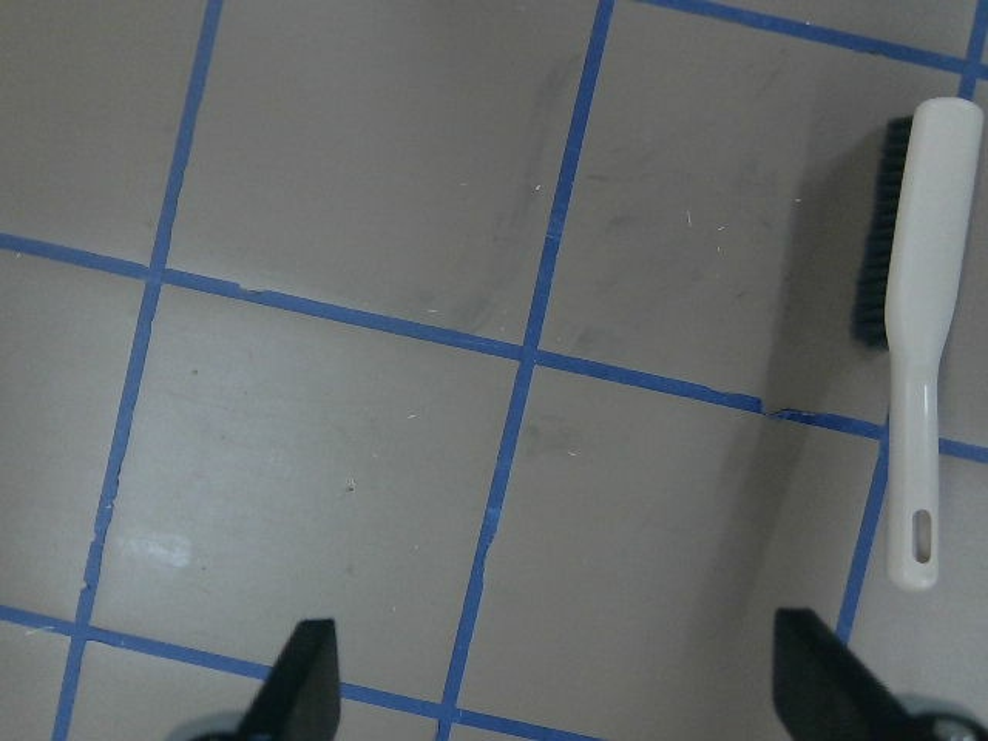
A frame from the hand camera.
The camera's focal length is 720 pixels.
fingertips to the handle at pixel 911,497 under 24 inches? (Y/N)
Y
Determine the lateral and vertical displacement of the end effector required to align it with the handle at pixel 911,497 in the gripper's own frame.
8.1 inches right; 1.2 inches down
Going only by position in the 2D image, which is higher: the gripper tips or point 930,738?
the gripper tips
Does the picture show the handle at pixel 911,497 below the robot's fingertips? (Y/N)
N
